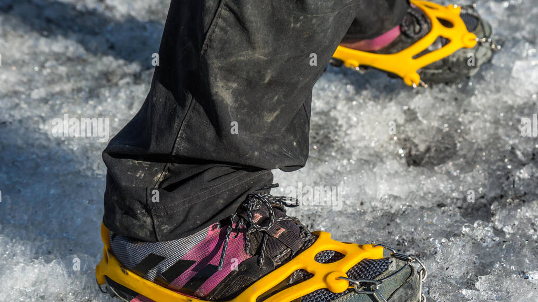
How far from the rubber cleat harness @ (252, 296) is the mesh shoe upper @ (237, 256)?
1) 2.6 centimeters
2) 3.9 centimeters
2)
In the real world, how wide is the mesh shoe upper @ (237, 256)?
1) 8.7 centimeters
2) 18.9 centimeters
1)
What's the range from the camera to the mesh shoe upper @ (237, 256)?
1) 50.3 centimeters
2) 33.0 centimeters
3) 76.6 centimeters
3)
